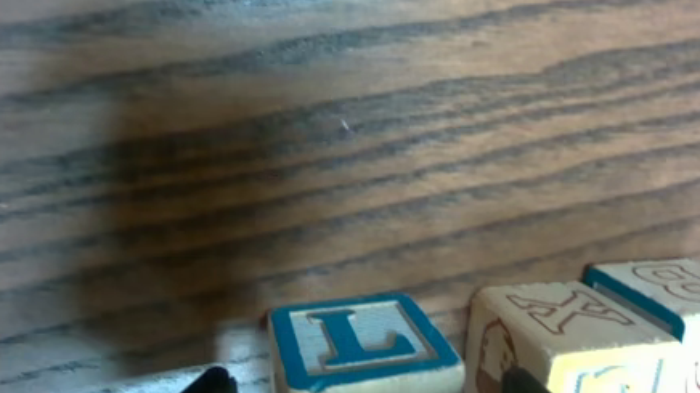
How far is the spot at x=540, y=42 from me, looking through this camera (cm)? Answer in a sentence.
The depth is 10.7 centimeters.

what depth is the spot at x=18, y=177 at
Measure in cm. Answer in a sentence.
The camera is 8.9 centimeters from the spot at x=18, y=177.

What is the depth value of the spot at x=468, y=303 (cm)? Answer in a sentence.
It's 11.8 centimeters away.

